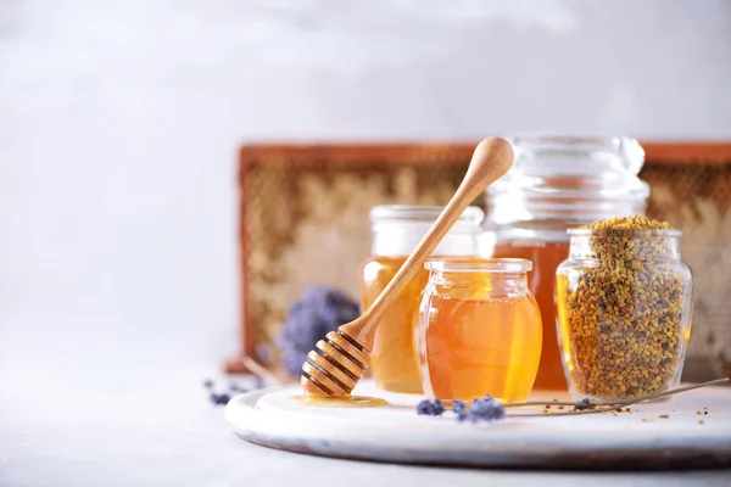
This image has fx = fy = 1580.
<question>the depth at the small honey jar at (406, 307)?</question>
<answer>Close to 81.8 cm.</answer>
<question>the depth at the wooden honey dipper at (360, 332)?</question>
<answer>Close to 77.5 cm.</answer>
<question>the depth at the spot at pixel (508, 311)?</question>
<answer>Close to 75.3 cm.</answer>
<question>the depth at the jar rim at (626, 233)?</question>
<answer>Close to 76.9 cm.</answer>
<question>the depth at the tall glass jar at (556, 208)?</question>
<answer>Close to 85.0 cm.</answer>
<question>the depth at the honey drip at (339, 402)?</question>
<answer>Close to 76.3 cm.</answer>
